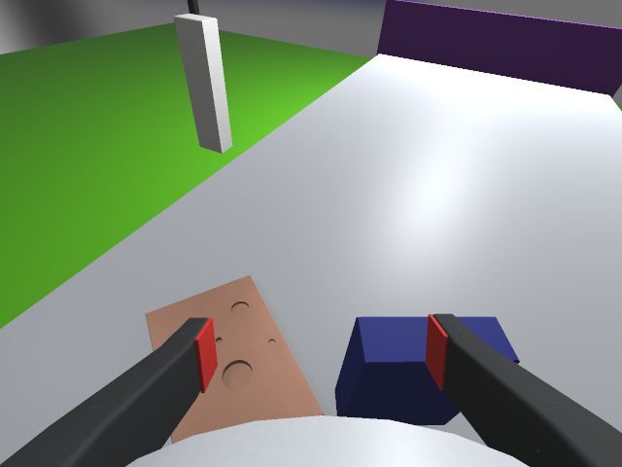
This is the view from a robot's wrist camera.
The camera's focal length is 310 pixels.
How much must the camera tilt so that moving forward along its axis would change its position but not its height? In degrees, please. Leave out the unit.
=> 43
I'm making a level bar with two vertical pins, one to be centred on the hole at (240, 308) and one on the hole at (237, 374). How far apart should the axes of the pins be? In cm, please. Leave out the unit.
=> 8
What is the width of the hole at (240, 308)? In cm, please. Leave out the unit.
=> 2
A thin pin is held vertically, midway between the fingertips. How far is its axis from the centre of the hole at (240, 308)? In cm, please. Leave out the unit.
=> 16
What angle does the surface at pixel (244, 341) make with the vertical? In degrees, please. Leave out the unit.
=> 90
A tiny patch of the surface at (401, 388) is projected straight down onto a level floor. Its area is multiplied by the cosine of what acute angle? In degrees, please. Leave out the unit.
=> 90
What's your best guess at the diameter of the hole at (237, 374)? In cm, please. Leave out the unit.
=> 3
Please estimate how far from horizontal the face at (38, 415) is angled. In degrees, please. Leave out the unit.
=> 0
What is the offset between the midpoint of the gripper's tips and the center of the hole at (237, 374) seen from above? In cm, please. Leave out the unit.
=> 9
